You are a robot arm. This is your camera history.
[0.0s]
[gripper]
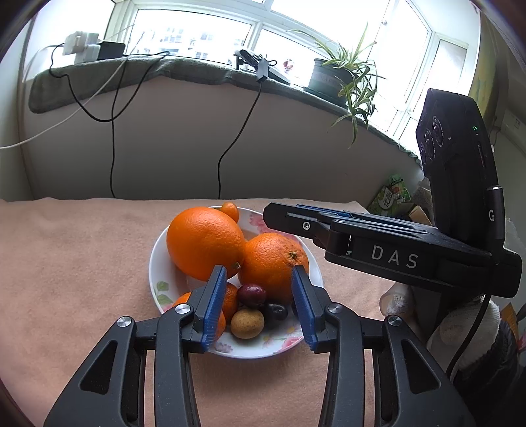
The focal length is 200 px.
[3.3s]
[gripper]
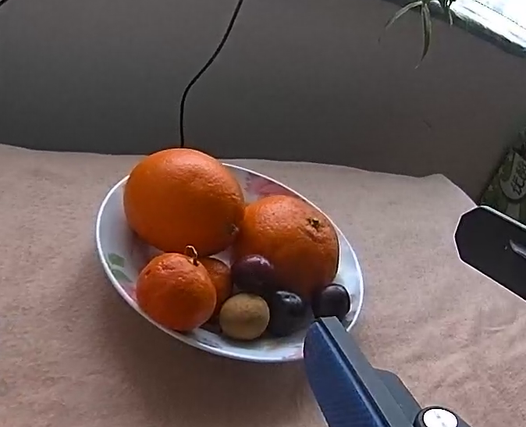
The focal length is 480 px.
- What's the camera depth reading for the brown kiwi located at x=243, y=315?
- 10.0 in
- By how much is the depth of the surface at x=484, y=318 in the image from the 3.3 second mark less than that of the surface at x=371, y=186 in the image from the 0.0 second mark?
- 12.3 in
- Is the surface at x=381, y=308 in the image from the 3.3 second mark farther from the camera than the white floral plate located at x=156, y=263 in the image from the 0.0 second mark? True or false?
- True
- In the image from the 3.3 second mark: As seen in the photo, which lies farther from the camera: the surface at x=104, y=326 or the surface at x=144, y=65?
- The surface at x=144, y=65
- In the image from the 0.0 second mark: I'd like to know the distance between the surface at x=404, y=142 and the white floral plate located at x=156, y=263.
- 89.7 in
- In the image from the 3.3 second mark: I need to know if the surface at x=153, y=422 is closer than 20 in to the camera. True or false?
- True
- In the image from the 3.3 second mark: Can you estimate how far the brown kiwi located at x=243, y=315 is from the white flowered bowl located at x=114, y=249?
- 3.4 in
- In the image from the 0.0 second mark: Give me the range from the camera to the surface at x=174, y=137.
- 13.2 in
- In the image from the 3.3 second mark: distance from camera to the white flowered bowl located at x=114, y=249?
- 10.7 in
